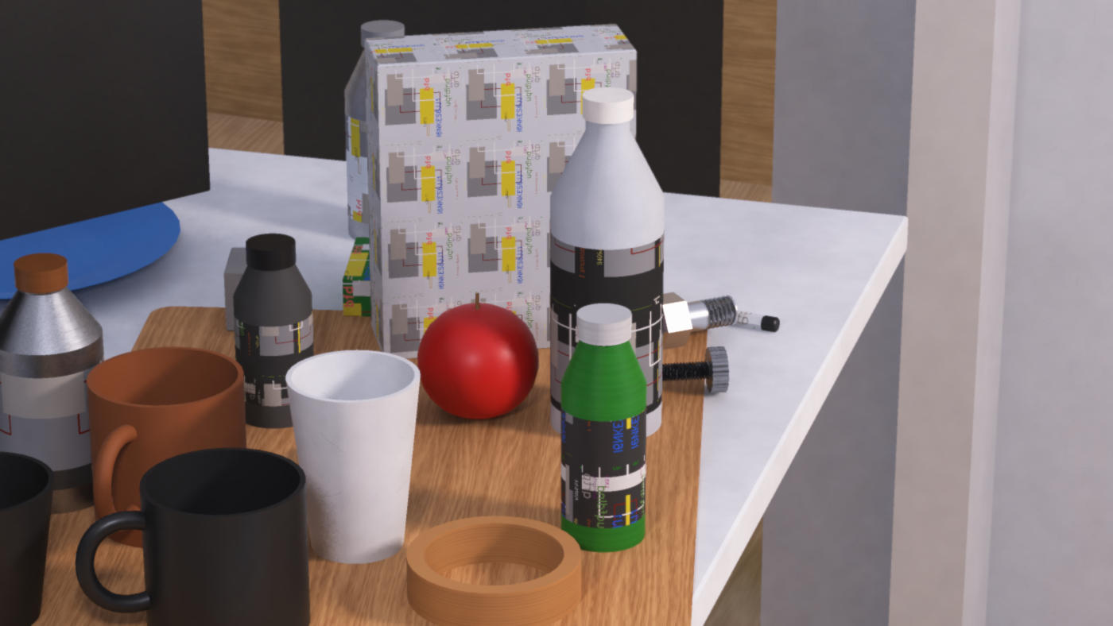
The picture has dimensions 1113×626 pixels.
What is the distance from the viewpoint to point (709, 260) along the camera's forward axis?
7.101 feet

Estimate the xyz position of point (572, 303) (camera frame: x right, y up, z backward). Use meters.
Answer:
(0.009, 0.006, -1.844)

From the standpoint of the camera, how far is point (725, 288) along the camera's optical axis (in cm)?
211.4

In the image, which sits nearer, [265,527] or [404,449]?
[265,527]

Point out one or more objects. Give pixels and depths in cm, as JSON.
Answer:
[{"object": "bolt", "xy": [694, 317], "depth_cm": 200.9}]

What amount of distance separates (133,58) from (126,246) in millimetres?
264

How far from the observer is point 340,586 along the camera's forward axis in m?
1.70

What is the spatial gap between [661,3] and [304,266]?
1701mm

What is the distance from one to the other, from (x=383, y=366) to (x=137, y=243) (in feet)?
1.56

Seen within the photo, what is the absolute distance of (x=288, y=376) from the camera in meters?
1.71

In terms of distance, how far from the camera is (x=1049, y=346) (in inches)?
118.39

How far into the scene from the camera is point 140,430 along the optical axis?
1.71 meters

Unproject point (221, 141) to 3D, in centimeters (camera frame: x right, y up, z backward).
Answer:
(-53.8, 27.7, -499.6)

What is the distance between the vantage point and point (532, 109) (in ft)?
6.39

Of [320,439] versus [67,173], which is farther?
[67,173]

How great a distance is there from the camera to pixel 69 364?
1.75m

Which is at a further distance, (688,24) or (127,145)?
(688,24)

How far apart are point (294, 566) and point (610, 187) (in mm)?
330
